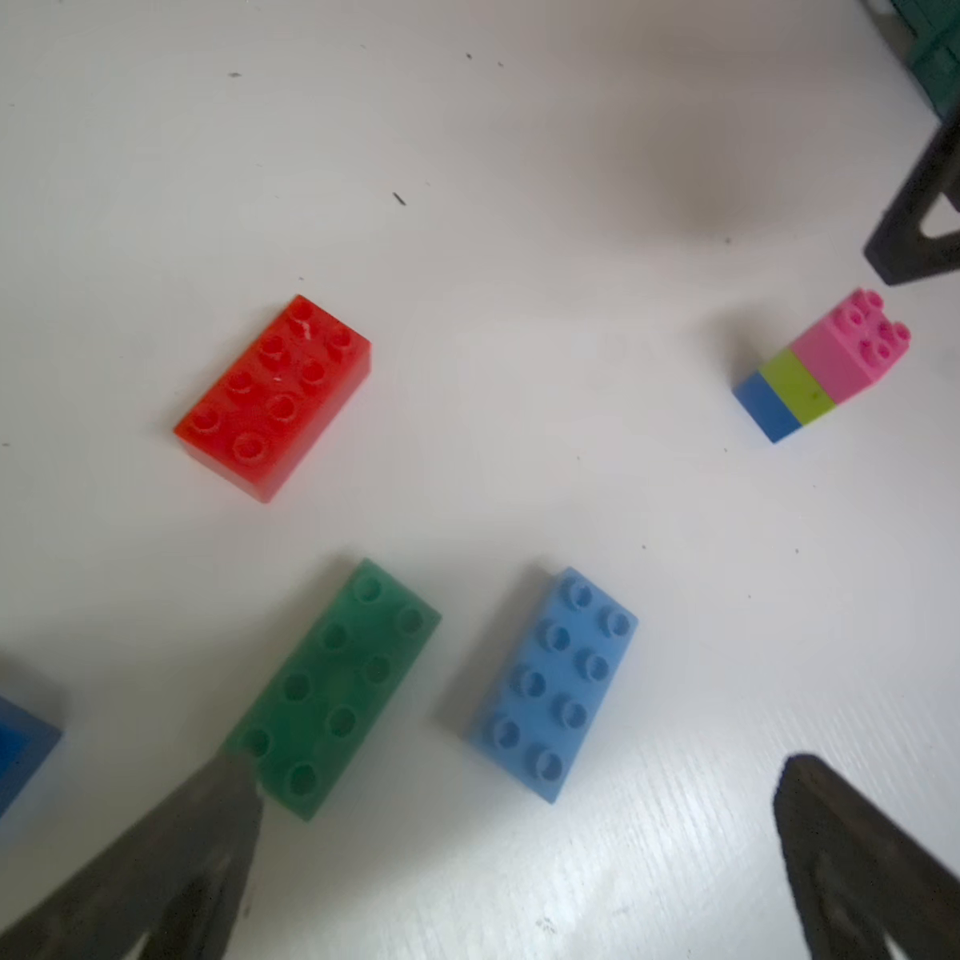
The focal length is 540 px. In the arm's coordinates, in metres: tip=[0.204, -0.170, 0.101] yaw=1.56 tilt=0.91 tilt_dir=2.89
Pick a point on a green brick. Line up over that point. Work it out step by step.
Green brick: pixel (304, 728)
Where the gripper would land: (437, 755)
Error right in the image ≈ -0.041 m
Error up in the image ≈ 0.009 m
Image right, in the arm's axes = (cos(yaw), sin(yaw)) = (cos(1.56), sin(1.56)) = (0.011, 1.000)
Image up, in the arm's axes = (-sin(yaw), cos(yaw)) = (-1.000, 0.011)
Move = error right * image right + error up * image up = -0.041 * (0.011, 1.000) + 0.009 * (-1.000, 0.011) = (-0.009, -0.041) m
Goal = tip + move = (0.204, -0.170) + (-0.009, -0.041) = (0.195, -0.211) m
Distance to move = sqrt((-0.009)^2 + (-0.041)^2) = 0.042 m
Lined up already (within 0.02 m)? 0.042 >= 0.02, so no
